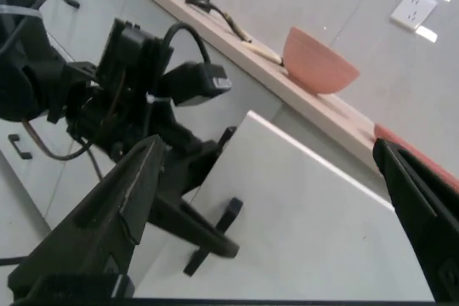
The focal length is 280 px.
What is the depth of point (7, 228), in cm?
78.2
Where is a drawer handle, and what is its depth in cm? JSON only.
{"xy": [14, 137], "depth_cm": 78.2}
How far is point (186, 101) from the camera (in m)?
0.23
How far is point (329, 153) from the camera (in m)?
0.36
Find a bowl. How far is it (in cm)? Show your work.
Location: (323, 73)
Opposite edges: (283, 47), (345, 87)
Apparent size = √((345 - 283)² + (87 - 47)²) = 74 px
Real size ≈ 12.4 cm
Distance = focal length · real size / apparent size = 280 · 12.4 / 74 = 46.9 cm
